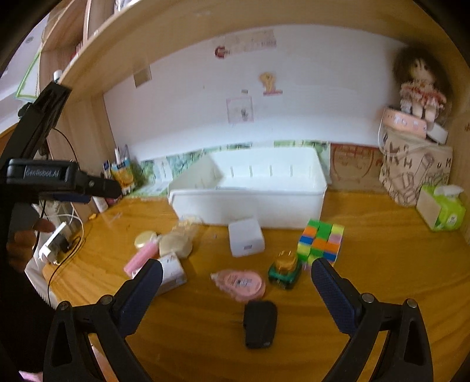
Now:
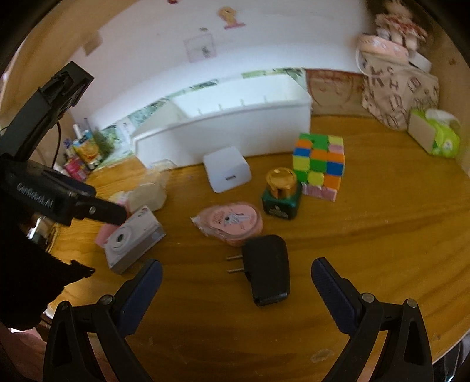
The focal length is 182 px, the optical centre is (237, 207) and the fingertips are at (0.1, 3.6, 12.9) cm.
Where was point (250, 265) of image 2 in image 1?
[247, 319]
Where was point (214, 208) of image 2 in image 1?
[230, 270]
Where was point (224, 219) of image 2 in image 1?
[236, 282]
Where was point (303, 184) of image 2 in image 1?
[303, 264]
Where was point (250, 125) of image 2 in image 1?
[271, 205]
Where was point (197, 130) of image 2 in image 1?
[227, 200]
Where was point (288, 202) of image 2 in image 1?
[287, 278]
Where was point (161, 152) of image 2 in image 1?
[194, 208]
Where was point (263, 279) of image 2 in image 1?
[255, 331]
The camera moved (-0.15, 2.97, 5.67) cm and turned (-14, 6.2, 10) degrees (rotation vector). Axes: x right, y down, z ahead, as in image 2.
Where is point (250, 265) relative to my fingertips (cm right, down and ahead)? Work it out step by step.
Match in image 1: (247, 319)
Lens distortion: too large to triangulate
Depth by eye ≈ 14.3 cm
Right of the camera = (x - centre x) × depth / focal length = (250 - 237) × 14.3 / 182 = 1.0 cm
Down from the camera = (y - centre y) × depth / focal length = (265 - 207) × 14.3 / 182 = 4.6 cm
From the fingertips = (right, down, depth) - fingertips = (1.0, 4.6, 14.3) - (0.1, 3.6, 12.9) = (0.9, 1.0, 1.4) cm
Would closing now pinch that exact spot? maybe
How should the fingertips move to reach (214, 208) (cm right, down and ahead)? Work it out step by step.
Match in image 1: (230, 270)
Lens distortion: too large to triangulate
Depth by eye ≈ 20.0 cm
Right of the camera = (x - centre x) × depth / focal length = (214 - 237) × 20.0 / 182 = -2.5 cm
Down from the camera = (y - centre y) × depth / focal length = (208 - 207) × 20.0 / 182 = 0.1 cm
From the fingertips = (right, down, depth) - fingertips = (-2.5, 0.1, 20.0) - (0.1, 3.6, 12.9) = (-2.6, -3.5, 7.1) cm
Would closing now pinch that exact spot? no
